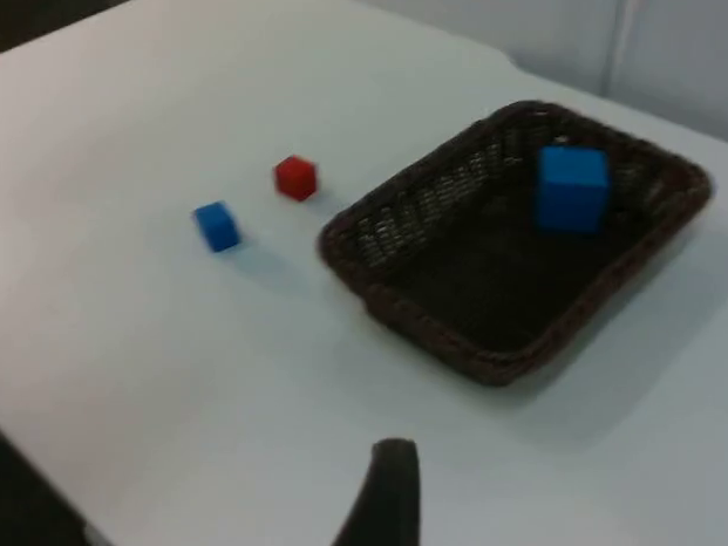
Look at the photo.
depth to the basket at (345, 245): 54.1 centimetres.
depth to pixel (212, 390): 51.3 centimetres.
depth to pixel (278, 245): 62.9 centimetres.
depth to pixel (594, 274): 57.8 centimetres.
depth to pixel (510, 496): 44.7 centimetres.
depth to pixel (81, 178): 70.5 centimetres.
